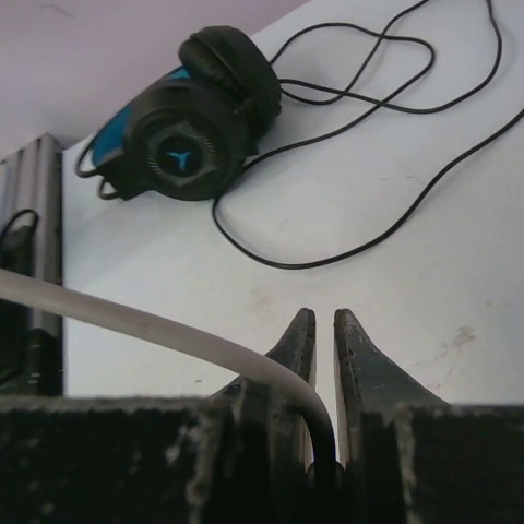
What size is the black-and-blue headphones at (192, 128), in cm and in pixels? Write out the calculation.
Real size ≈ 17.3 cm
Edges: (125, 199), (262, 55)
Size in pixels = √((262 − 125)² + (199 − 55)²) = 199 px
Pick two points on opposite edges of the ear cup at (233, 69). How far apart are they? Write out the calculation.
Real size ≈ 9.5 cm
Edges: (197, 33), (278, 115)
Size in pixels = √((278 − 197)² + (115 − 33)²) = 115 px
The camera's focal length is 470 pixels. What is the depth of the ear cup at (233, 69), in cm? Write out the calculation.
Depth = focal length × real size ÷ size in pixels = 470 × 9.5 ÷ 115 = 38.8 cm
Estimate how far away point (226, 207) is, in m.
0.410
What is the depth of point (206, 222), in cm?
40.9
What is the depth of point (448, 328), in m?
0.272
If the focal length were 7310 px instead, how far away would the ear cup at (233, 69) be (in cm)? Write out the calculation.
Depth = focal length × real size ÷ size in pixels = 7310 × 9.5 ÷ 115 = 603.9 cm
